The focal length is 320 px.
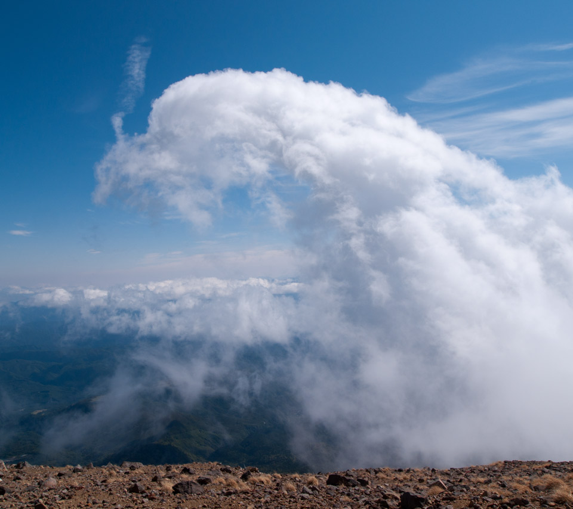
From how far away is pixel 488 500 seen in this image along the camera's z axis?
1404 cm

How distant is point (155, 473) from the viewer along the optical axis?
74.1ft

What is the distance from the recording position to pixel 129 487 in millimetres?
17328

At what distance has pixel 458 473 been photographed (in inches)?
936

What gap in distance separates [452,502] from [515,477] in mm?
10389

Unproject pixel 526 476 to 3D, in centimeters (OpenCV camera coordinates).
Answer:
(1585, 1467, 2088)

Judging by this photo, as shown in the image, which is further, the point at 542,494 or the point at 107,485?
the point at 107,485

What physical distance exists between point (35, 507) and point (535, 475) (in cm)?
2854

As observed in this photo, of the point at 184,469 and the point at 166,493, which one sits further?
the point at 184,469

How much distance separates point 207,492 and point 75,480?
9.32 metres

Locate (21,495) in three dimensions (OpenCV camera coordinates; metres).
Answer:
(-13.32, 12.12, 15.88)

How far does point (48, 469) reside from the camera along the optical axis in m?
25.3

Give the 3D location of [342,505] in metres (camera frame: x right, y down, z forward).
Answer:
(2.59, 11.66, 14.66)

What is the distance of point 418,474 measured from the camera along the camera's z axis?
24625mm

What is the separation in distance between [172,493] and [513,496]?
1667 cm

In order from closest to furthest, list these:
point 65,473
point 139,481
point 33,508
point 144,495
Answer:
point 33,508
point 144,495
point 139,481
point 65,473

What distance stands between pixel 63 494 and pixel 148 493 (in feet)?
13.6

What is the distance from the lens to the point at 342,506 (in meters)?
14.4

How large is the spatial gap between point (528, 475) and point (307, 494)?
16.4 m

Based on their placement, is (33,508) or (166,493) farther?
(166,493)

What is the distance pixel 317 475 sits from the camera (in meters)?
22.6

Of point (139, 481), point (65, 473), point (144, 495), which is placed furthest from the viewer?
point (65, 473)

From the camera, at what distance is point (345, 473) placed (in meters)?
22.6
